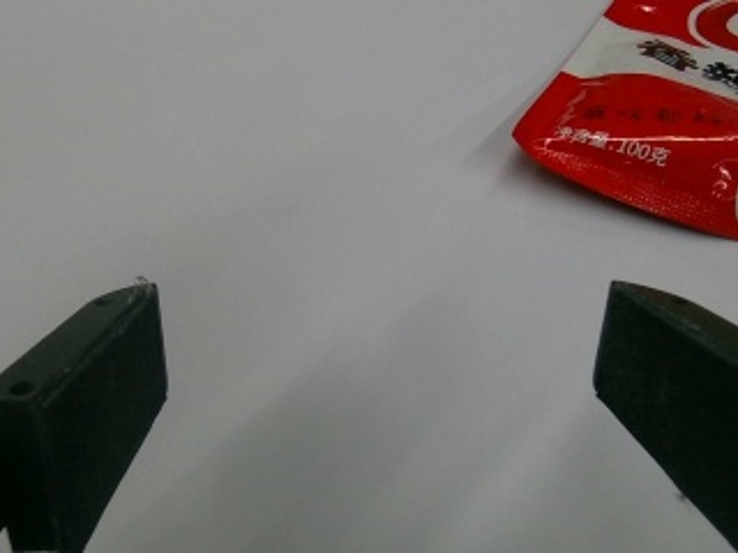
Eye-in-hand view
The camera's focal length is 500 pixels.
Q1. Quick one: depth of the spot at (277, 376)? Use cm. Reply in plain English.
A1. The spot at (277, 376) appears at a camera distance of 14.5 centimetres.

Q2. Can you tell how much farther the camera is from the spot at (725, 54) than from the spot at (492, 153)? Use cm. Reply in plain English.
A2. The spot at (725, 54) sits deeper in the scene than the spot at (492, 153), by 3.4 centimetres.

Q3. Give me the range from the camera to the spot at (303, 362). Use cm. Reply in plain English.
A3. The distance between the lens and the spot at (303, 362) is 14.7 centimetres.

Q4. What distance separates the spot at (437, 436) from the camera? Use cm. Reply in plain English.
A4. The distance from the camera to the spot at (437, 436) is 13.8 centimetres.

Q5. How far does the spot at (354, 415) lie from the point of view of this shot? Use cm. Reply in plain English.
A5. From where the picture was taken, the spot at (354, 415) is about 14.0 centimetres away.

